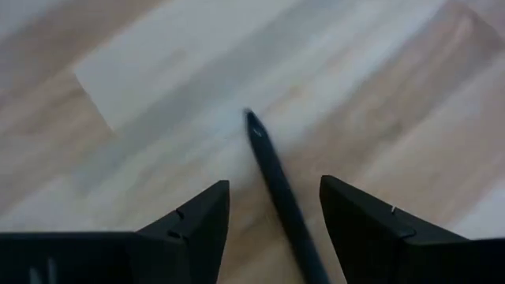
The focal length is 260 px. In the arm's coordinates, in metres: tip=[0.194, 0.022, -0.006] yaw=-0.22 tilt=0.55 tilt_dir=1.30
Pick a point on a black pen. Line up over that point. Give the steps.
Black pen: pixel (281, 196)
Where the gripper would land: (275, 189)
Gap right in the picture ≈ 0.003 m
Gap up in the picture ≈ -0.003 m
Picture right, in the arm's axes = (cos(yaw), sin(yaw)) = (cos(-0.22), sin(-0.22)) = (0.976, -0.218)
Picture up, in the arm's axes = (-sin(yaw), cos(yaw)) = (0.218, 0.976)
Move = gap right * picture right + gap up * picture up = 0.003 * (0.976, -0.218) + (-0.003) * (0.218, 0.976) = (0.002, -0.004) m
Goal = tip + move = (0.194, 0.022) + (0.002, -0.004) = (0.196, 0.018) m
Distance to move = sqrt(0.002^2 + (-0.004)^2) = 0.004 m
Lined up already (within 0.02 m)? 0.004 < 0.02, so yes
